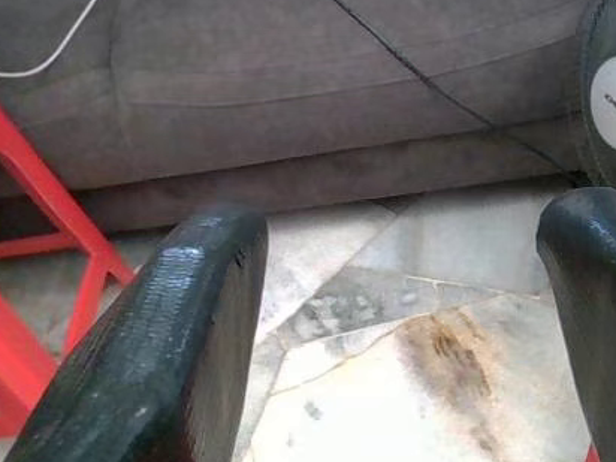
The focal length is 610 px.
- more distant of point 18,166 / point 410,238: Point 410,238
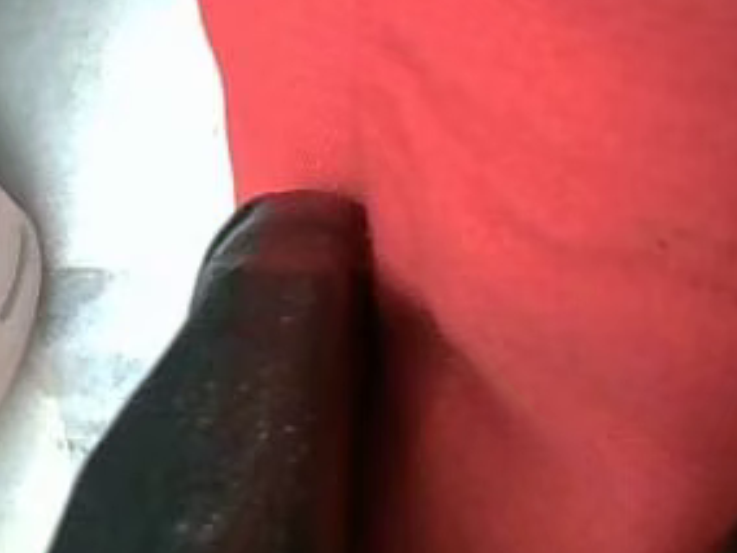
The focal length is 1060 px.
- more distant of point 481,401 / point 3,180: Point 3,180
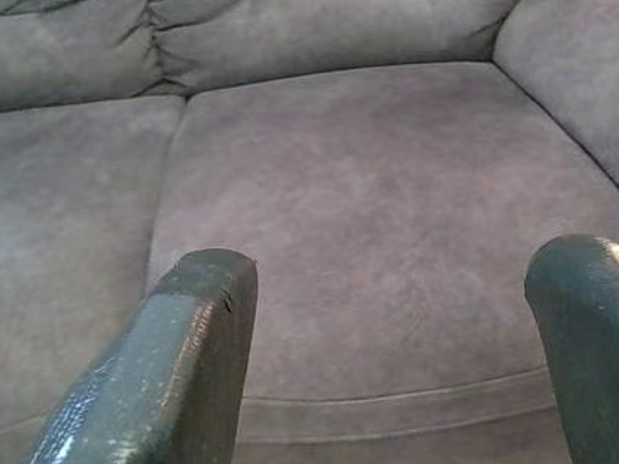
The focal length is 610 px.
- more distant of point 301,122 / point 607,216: Point 301,122
